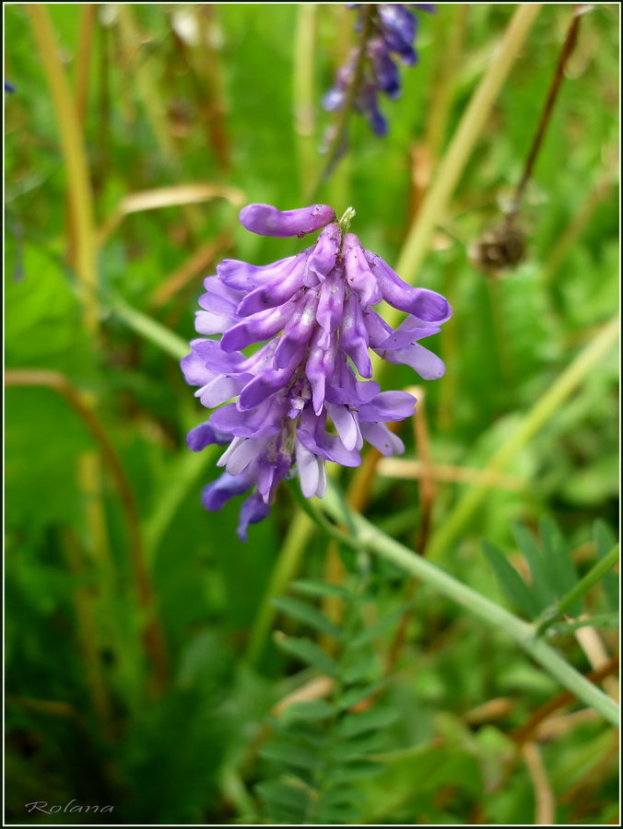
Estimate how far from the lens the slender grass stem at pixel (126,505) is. 6.6 inches
